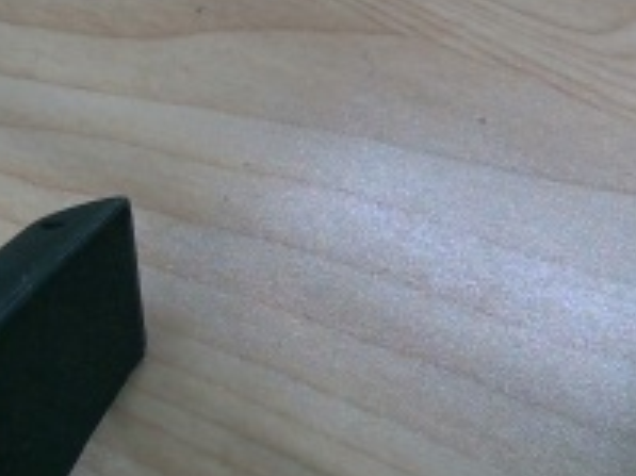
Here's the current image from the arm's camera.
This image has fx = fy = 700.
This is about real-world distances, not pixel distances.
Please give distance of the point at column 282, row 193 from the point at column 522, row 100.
That's roughly 5.4 cm.
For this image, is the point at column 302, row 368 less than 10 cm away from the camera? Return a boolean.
False
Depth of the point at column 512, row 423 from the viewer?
Estimated at 12.1 cm.
